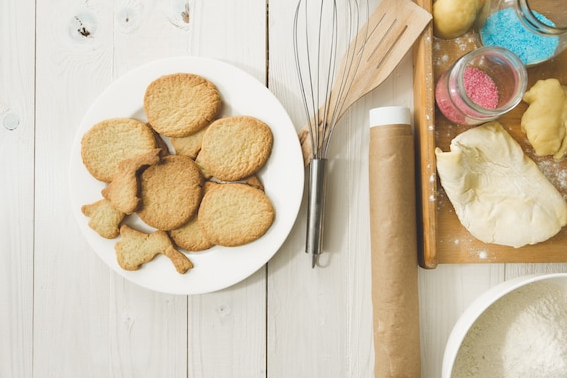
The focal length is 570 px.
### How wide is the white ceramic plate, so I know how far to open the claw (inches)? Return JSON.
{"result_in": 8.3}

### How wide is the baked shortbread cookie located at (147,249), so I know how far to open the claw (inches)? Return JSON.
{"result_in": 1.4}

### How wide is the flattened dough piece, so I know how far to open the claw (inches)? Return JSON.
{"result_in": 3.2}

